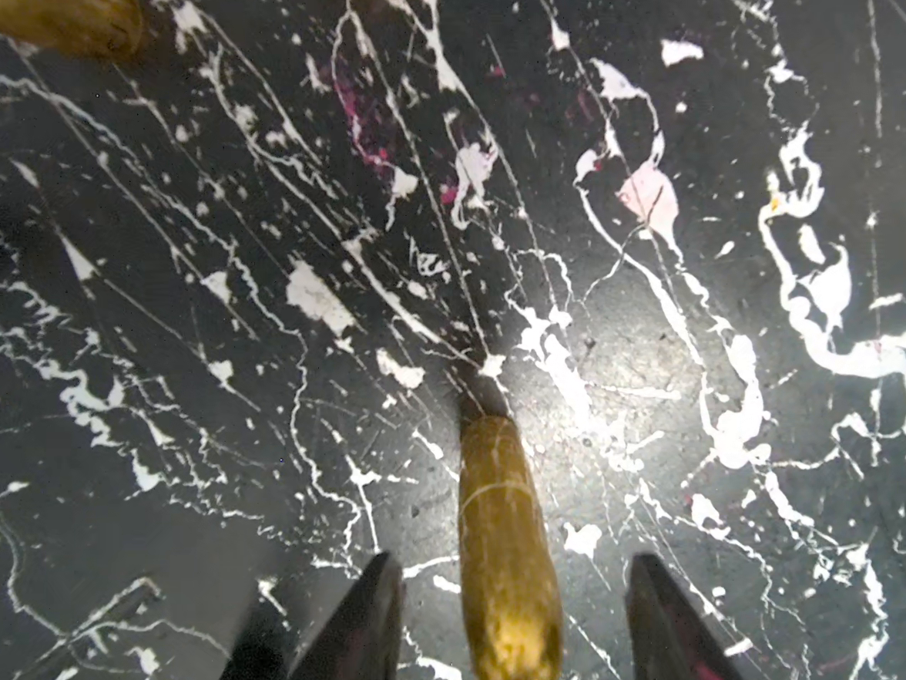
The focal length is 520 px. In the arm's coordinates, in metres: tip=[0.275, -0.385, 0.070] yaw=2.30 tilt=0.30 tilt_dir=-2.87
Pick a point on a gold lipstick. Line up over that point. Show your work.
Gold lipstick: pixel (497, 479)
Where the gripper would land: (523, 583)
Error right in the picture ≈ -0.002 m
Error up in the picture ≈ 0.005 m
Picture right, in the arm's axes = (cos(yaw), sin(yaw)) = (cos(2.30), sin(2.30)) = (-0.666, 0.746)
Picture up, in the arm's axes = (-sin(yaw), cos(yaw)) = (-0.746, -0.666)
Move = error right × picture right + error up × picture up = -0.002 × (-0.666, 0.746) + 0.005 × (-0.746, -0.666) = (-0.002, -0.005) m
Goal = tip + move = (0.275, -0.385) + (-0.002, -0.005) = (0.273, -0.390) m
Length of the move = √((-0.002)² + (-0.005)²) = 0.005 m
Lined up already (within 0.02 m)? 0.005 < 0.02, so yes
